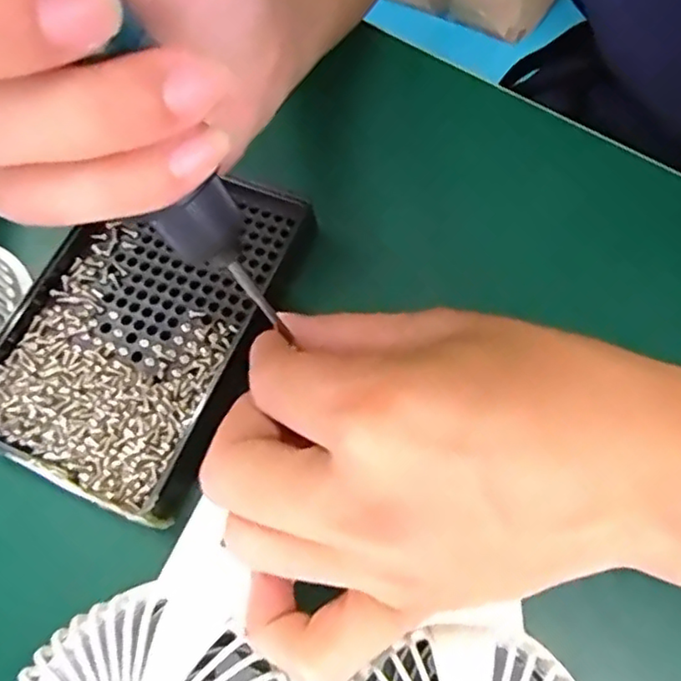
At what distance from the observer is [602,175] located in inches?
11.50

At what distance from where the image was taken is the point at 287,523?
159mm

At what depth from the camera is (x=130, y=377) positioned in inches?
9.58

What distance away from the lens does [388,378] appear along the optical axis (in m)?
0.143

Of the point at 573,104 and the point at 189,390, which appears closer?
the point at 189,390

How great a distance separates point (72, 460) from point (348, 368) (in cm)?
13.1

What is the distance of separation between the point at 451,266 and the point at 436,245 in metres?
0.013

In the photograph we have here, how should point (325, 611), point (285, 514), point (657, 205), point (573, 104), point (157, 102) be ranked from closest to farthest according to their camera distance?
point (157, 102)
point (285, 514)
point (325, 611)
point (657, 205)
point (573, 104)

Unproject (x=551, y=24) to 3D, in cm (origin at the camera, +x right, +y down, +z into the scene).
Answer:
(42.2, -63.3, 119.7)

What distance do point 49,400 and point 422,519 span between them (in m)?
0.160

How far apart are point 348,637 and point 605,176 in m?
0.235

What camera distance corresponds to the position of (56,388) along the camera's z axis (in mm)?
242

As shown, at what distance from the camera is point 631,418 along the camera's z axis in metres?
0.153

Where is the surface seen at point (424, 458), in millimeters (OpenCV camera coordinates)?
(19, 26, 141)

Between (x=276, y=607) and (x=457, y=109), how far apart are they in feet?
0.793

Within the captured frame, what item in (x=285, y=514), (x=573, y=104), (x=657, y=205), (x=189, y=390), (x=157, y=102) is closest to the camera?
(x=157, y=102)

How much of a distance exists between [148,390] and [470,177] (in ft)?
0.600

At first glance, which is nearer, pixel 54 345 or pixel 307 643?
pixel 307 643

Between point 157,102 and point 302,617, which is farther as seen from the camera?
point 302,617

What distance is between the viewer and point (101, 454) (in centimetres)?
23.0

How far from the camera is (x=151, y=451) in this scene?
0.228 meters

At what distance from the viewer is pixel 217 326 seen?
0.825 ft

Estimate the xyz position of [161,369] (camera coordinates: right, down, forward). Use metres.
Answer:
(-0.069, 0.011, 0.246)
